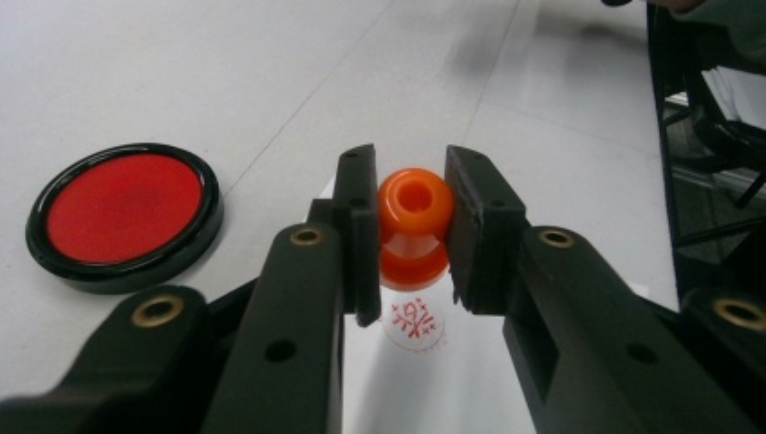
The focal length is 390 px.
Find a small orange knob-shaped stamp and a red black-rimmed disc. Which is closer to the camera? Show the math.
Small orange knob-shaped stamp: at (412, 194), depth ≈ 9.6 cm
Red black-rimmed disc: at (123, 223), depth ≈ 14.9 cm
Compare the depths: 9.6 < 14.9
Closer to the camera: small orange knob-shaped stamp
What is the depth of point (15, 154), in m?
0.18
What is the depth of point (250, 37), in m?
0.26
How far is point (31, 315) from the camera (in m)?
0.14
